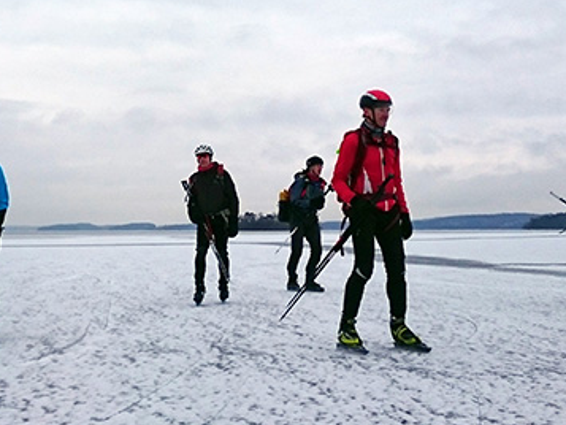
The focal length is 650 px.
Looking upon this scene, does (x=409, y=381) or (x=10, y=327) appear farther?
(x=10, y=327)

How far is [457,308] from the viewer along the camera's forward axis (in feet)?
26.2

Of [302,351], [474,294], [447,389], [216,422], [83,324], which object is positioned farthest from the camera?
[474,294]

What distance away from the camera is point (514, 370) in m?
4.72

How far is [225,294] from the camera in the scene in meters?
8.28

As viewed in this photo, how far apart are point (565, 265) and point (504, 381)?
13389 mm

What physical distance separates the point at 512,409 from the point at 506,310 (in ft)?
14.4

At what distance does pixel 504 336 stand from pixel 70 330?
3.97m

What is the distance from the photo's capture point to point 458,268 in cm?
1518

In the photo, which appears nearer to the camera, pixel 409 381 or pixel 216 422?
pixel 216 422

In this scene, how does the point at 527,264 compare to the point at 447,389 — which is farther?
the point at 527,264

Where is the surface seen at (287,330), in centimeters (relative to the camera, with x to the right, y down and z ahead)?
(3, 112, 619)

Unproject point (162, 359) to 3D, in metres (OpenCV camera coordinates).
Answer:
(-0.91, 1.10, 4.80)

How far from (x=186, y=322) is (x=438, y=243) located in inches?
1210

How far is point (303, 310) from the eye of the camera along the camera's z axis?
25.1ft

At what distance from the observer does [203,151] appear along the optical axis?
8.18 meters

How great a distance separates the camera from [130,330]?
6.03 metres

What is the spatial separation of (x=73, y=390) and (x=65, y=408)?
0.36 meters

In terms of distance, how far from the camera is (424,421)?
3.49 m

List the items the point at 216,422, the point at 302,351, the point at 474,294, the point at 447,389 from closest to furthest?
the point at 216,422 → the point at 447,389 → the point at 302,351 → the point at 474,294

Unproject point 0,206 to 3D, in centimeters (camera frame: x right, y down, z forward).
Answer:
(-254, -5, 556)

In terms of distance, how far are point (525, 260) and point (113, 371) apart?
53.4 feet

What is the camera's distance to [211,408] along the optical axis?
11.8 ft
